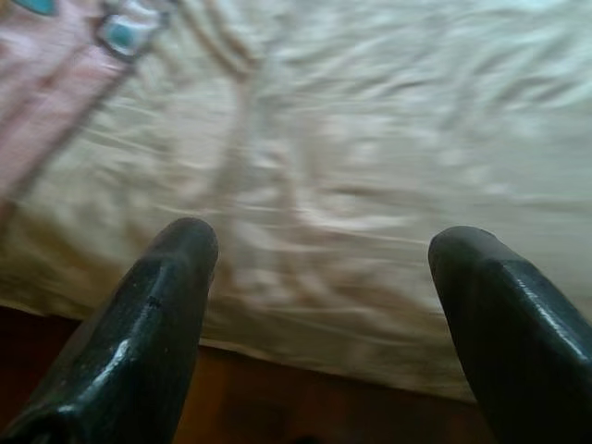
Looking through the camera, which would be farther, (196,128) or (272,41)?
(272,41)

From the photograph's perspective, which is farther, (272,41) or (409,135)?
(272,41)

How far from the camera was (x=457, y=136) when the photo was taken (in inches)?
14.85

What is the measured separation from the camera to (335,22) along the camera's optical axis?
449mm

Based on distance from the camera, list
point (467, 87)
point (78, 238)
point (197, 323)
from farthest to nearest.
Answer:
1. point (467, 87)
2. point (78, 238)
3. point (197, 323)

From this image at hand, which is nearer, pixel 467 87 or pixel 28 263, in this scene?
pixel 28 263

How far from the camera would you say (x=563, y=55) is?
1.400 feet

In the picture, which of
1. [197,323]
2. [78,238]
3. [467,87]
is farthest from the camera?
[467,87]

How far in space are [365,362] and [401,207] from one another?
0.183 metres

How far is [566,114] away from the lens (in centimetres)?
38.9

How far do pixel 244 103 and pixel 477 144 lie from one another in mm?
241

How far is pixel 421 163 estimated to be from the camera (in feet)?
1.192

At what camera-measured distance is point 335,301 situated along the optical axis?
1.082 feet

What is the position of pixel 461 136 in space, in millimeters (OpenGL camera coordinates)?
(167, 86, -377)

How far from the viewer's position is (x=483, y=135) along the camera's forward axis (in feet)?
1.239

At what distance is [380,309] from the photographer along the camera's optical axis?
12.87 inches

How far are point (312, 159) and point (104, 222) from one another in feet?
0.664

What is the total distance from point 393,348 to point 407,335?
1.35 inches

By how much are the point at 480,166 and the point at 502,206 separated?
0.045 metres

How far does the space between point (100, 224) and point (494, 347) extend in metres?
0.349

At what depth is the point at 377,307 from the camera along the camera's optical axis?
0.327m

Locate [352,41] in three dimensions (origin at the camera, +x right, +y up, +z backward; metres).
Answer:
(0.066, 0.210, -0.435)

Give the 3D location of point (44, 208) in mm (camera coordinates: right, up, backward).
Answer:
(-233, 11, -345)
